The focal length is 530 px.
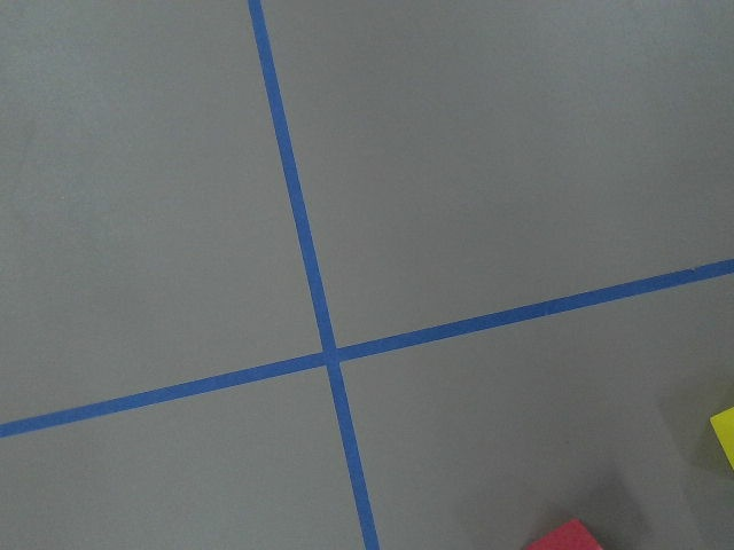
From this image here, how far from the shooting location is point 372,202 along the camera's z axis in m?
0.40

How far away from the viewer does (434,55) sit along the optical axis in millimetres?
405

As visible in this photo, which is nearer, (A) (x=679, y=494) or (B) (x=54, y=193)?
(A) (x=679, y=494)

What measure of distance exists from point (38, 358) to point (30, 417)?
4.5 centimetres

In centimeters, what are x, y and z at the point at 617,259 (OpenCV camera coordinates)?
(18.2, -1.3, 38.7)

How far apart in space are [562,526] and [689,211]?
0.24 m

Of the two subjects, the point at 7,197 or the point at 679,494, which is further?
the point at 7,197

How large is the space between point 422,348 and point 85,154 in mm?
302

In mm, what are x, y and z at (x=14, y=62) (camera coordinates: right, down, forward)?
(-284, -173, 425)

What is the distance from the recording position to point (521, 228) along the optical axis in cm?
39.3

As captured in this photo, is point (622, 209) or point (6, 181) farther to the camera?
point (6, 181)

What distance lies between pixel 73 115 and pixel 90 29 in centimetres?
7.1

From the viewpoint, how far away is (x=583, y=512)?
376 millimetres

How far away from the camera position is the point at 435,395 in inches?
15.27

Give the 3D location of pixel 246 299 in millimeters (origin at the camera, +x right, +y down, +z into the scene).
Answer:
(-91, 17, 401)

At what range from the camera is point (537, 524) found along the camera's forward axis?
378mm

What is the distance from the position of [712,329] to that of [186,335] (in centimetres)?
38.4

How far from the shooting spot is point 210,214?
0.41m

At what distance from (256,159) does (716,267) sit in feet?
1.14

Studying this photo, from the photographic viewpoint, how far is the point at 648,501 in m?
0.37

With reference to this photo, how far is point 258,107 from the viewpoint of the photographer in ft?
1.35
